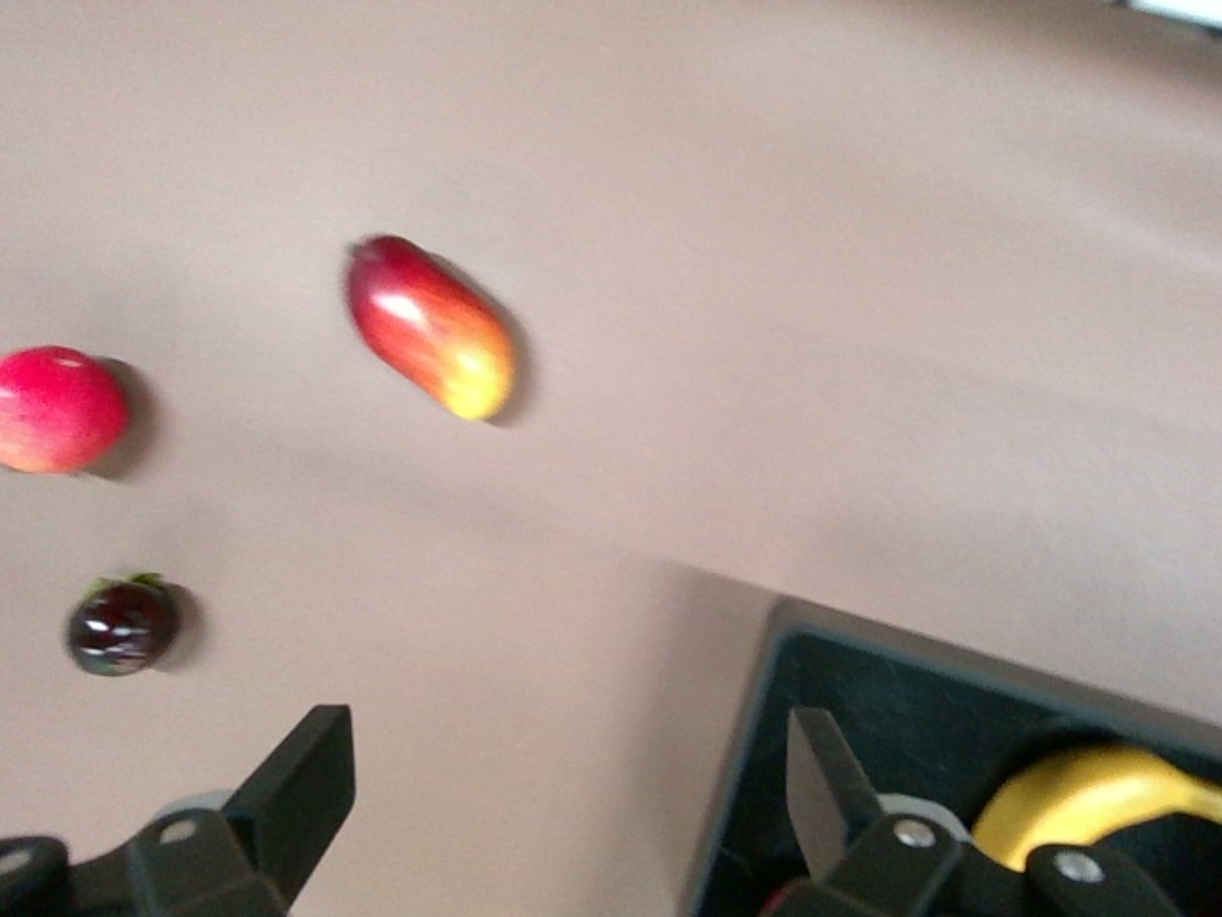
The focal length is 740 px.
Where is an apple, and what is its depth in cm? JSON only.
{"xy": [62, 400], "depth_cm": 44.1}
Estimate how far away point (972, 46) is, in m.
0.407
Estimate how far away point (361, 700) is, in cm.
48.3
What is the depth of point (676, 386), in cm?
44.1
